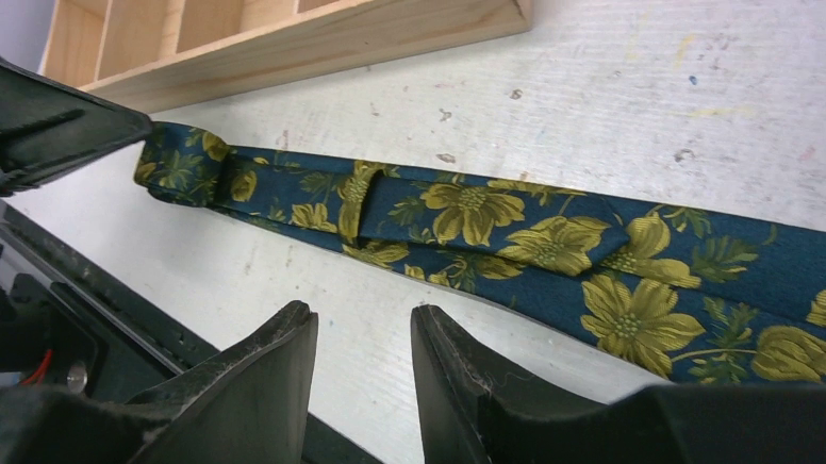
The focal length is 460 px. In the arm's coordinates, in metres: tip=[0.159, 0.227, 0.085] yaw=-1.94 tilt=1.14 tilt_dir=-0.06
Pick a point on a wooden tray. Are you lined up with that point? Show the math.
Wooden tray: pixel (241, 48)
Where the gripper would land if lowered straight down: (464, 320)
Offset right in the image ~ -0.116 m
Offset up in the image ~ 0.162 m
Image right, in the arm's axes = (cos(yaw), sin(yaw)) = (cos(-1.94), sin(-1.94)) = (-0.361, -0.933)
Image up, in the arm's axes = (-sin(yaw), cos(yaw)) = (0.933, -0.361)
Move = offset right * image right + offset up * image up = -0.116 * (-0.361, -0.933) + 0.162 * (0.933, -0.361) = (0.193, 0.050) m
Target = tip + move = (0.159, 0.227) + (0.193, 0.050) = (0.352, 0.277) m
Distance to move = sqrt(0.193**2 + 0.050**2) = 0.199 m
Lined up (within 0.02 m)? 0.199 >= 0.02, so no
